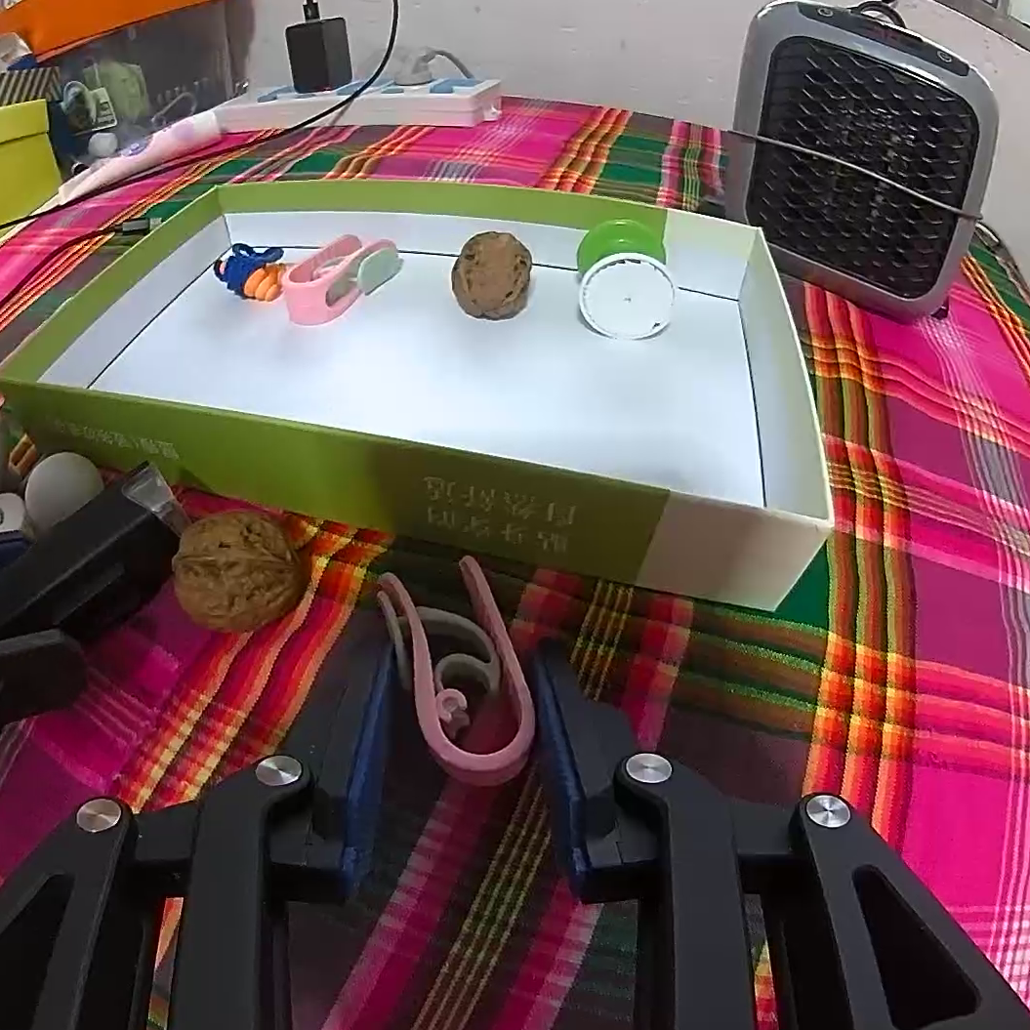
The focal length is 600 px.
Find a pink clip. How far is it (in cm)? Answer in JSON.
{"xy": [459, 689], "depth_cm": 11.6}
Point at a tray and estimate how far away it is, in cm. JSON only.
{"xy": [557, 523], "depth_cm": 12.8}
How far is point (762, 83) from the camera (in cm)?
17.6
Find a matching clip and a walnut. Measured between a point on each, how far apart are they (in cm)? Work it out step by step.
Matching clip: at (338, 282), depth ≈ 20.7 cm
Walnut: at (235, 569), depth ≈ 12.3 cm
Offset in the image plane ≈ 9.5 cm
Depth offset = 20.7 - 12.3 = 8.4 cm
Distance = √(offset in the image plane² + depth offset²) = √(9.5² + 8.4²) = 12.7 cm
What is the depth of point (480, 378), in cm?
18.9
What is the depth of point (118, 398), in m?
0.138
